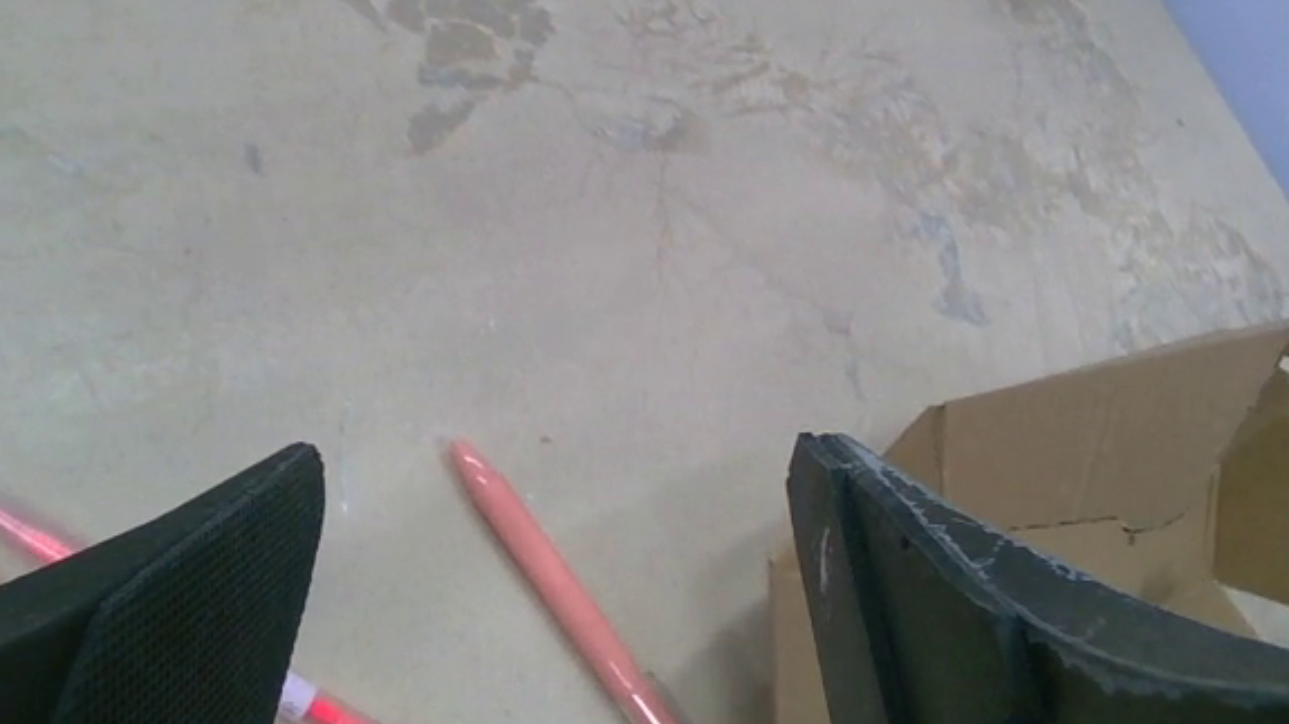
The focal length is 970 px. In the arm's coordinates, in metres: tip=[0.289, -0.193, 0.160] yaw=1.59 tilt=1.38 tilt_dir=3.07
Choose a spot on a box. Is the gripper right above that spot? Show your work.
Box: at (1157, 462)
Where the gripper would land: (356, 618)
Error right in the picture: about 0.133 m
Error up in the picture: about 0.018 m
Picture right, in the arm's axes = (cos(yaw), sin(yaw)) = (cos(1.59), sin(1.59)) = (-0.019, 1.000)
Picture up, in the arm's axes = (-sin(yaw), cos(yaw)) = (-1.000, -0.019)
Move = error right * picture right + error up * picture up = 0.133 * (-0.019, 1.000) + 0.018 * (-1.000, -0.019) = (-0.021, 0.133) m
New position = tip + move = (0.289, -0.193) + (-0.021, 0.133) = (0.268, -0.060) m
Length of the move = sqrt((-0.021)^2 + 0.133^2) = 0.135 m
Lined up (within 0.02 m)? 0.135 >= 0.02, so no
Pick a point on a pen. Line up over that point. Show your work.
Pen: at (505, 509)
Where the gripper would land: (356, 618)
Error right in the picture: about 0.038 m
Error up in the picture: about 0.034 m
Picture right, in the arm's axes = (cos(yaw), sin(yaw)) = (cos(1.59), sin(1.59)) = (-0.019, 1.000)
Picture up, in the arm's axes = (-sin(yaw), cos(yaw)) = (-1.000, -0.019)
Move = error right * picture right + error up * picture up = 0.038 * (-0.019, 1.000) + 0.034 * (-1.000, -0.019) = (-0.035, 0.037) m
New position = tip + move = (0.289, -0.193) + (-0.035, 0.037) = (0.254, -0.156) m
Length of the move = sqrt((-0.035)^2 + 0.037^2) = 0.051 m
Lined up before moving (within 0.02 m)? 0.051 >= 0.02, so no
